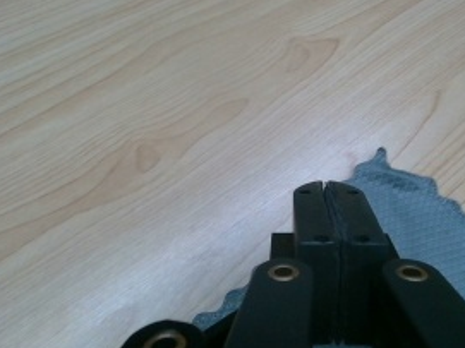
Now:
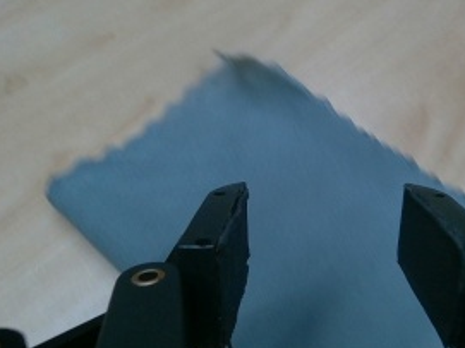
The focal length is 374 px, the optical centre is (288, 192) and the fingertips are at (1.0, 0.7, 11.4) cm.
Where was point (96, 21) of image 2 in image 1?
[227, 80]
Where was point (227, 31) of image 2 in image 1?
[370, 107]
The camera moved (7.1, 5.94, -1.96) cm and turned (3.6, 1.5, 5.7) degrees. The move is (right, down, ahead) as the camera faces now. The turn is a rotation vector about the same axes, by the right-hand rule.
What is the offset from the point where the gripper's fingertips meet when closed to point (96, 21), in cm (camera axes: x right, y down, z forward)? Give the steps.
Same point in image 1: (227, 80)
Lens distortion: small
Without the rotation = (227, 80) rotated by (-3.6, -1.5, -5.7) degrees = (208, 112)
Shift in x = 208 - 96 = 112 px
Pixels from centre = 208 - 288 = -80 px
Depth = (focal length * move right - pixels from centre * move ahead) / shift = (374 * 7.1 - (-80) * (-1.96)) / 112 = (2655.4 - 156.8) / 112 = 2498.6 / 112 = 22.3 cm
Right of the camera ≈ -11.6 cm
Down from the camera ≈ -10.3 cm
Offset = (right, down, depth) - fingertips = (-11.6, -10.3, 22.3) - (1.0, 0.7, 11.4) = (-12.6, -11.0, 10.9) cm
Would closing now pinch that exact spot? no
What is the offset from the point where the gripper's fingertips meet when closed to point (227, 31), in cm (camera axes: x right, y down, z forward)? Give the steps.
Same point in image 1: (370, 107)
Lens distortion: small
Without the rotation = (370, 107) rotated by (-3.6, -1.5, -5.7) degrees = (351, 125)
Shift in x = 351 - 227 = 124 px
Pixels from centre = 351 - 288 = 63 px
Depth = (focal length * move right - pixels from centre * move ahead) / shift = (374 * 7.1 - 63 * (-1.96)) / 124 = (2655.4 - (-123.48)) / 124 = 2778.88 / 124 = 22.4 cm
Right of the camera = (x - centre x) * depth / focal length = (227 - 288) * 22.4 / 374 = -3.7 cm
Down from the camera = (y - centre y) * depth / focal length = (31 - 192) * 22.4 / 374 = -9.6 cm
Offset = (right, down, depth) - fingertips = (-3.7, -9.6, 22.4) - (1.0, 0.7, 11.4) = (-4.7, -10.3, 11.0) cm
Would closing now pinch that exact spot? no
